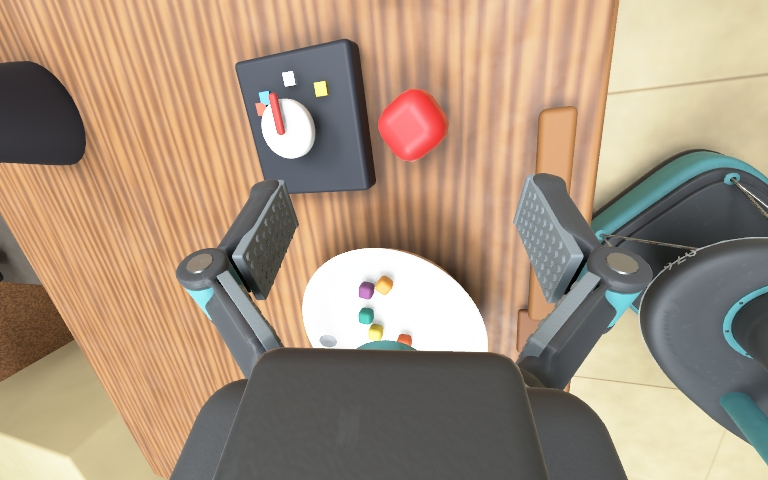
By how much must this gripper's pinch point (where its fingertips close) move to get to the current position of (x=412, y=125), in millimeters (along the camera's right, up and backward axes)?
(16, 80, -132)

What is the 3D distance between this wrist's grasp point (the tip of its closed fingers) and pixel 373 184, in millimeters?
213

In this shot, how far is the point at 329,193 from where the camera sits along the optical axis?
1.241ft

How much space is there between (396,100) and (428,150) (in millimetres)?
51

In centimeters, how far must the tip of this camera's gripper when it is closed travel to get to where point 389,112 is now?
16.6

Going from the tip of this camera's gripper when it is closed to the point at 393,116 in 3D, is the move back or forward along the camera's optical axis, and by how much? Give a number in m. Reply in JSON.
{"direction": "forward", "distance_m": 0.135}

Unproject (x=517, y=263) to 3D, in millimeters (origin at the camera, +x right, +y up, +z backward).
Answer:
(145, -26, -343)

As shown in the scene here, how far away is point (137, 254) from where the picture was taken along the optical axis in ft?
1.747

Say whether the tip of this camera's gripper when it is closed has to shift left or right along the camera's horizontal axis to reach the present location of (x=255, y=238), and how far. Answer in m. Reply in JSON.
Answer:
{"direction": "left", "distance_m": 0.052}

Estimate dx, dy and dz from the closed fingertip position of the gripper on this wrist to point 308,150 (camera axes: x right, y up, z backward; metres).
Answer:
(-0.082, 0.070, -0.172)

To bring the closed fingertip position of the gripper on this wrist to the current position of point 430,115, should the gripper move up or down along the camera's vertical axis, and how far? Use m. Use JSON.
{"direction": "up", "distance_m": 0.087}

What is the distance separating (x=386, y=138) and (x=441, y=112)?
5.3 centimetres

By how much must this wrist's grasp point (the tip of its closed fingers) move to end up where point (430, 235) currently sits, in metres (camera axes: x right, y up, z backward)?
(0.045, -0.012, -0.225)

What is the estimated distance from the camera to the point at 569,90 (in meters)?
0.270

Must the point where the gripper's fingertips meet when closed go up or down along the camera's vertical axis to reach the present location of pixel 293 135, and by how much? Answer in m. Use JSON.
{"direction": "up", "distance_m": 0.081}

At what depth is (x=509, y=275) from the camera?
13.81 inches

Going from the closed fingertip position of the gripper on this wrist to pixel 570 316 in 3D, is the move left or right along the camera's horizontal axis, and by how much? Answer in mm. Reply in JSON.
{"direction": "right", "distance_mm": 38}

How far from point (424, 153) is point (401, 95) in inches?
2.07

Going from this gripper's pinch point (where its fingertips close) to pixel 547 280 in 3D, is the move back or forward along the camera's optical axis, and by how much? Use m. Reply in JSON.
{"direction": "back", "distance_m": 0.028}

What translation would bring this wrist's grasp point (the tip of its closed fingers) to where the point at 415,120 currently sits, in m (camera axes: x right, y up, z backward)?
(0.019, 0.083, -0.130)
